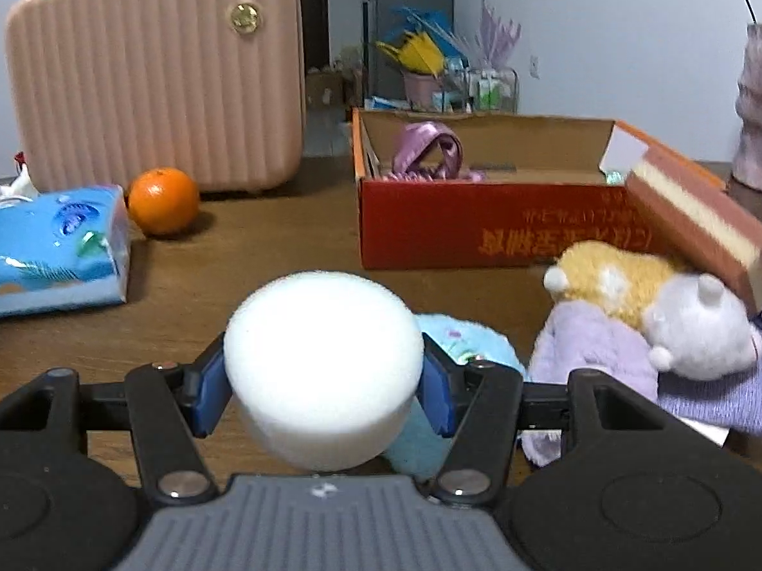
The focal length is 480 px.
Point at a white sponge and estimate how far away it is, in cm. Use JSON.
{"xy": [322, 355], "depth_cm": 11.1}
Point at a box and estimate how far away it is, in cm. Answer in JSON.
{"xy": [457, 227], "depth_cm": 33.0}
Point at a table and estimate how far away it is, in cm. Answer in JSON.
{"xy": [264, 246], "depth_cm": 38.8}
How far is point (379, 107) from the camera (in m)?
2.882
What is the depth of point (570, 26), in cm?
142.0
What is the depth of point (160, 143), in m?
0.441
